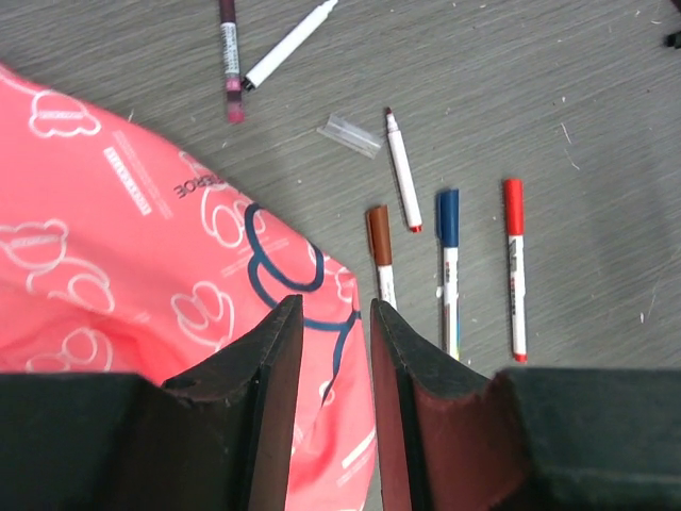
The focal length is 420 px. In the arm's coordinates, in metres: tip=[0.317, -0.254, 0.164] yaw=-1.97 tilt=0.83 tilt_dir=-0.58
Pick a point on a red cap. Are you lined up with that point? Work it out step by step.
Red cap: pixel (512, 185)
Where the gripper would land if lowered vertically: (300, 270)
Offset right in the image ≈ 0.154 m
Offset up in the image ≈ 0.060 m
Image right, in the arm's axes = (cos(yaw), sin(yaw)) = (cos(-1.97), sin(-1.97)) = (-0.389, -0.921)
Image up, in the arm's axes = (-sin(yaw), cos(yaw)) = (0.921, -0.389)
Move = offset right × image right + offset up × image up = 0.154 × (-0.389, -0.921) + 0.060 × (0.921, -0.389) = (-0.005, -0.165) m
New position = tip + move = (0.317, -0.254) + (-0.005, -0.165) = (0.312, -0.419) m
Length of the move = √((-0.005)² + (-0.165)²) = 0.165 m
Lined up (within 0.02 m)? 0.165 ≥ 0.02, so no
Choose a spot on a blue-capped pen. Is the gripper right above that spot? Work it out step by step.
Blue-capped pen: pixel (448, 199)
Where the gripper would land if lowered vertically: (300, 270)
Offset right in the image ≈ 0.104 m
Offset up in the image ≈ 0.048 m
Image right, in the arm's axes = (cos(yaw), sin(yaw)) = (cos(-1.97), sin(-1.97)) = (-0.389, -0.921)
Image up, in the arm's axes = (-sin(yaw), cos(yaw)) = (0.921, -0.389)
Move = offset right × image right + offset up × image up = 0.104 × (-0.389, -0.921) + 0.048 × (0.921, -0.389) = (0.004, -0.114) m
New position = tip + move = (0.317, -0.254) + (0.004, -0.114) = (0.321, -0.368) m
Length of the move = √(0.004² + (-0.114)²) = 0.114 m
Lined up (within 0.02 m)? 0.114 ≥ 0.02, so no
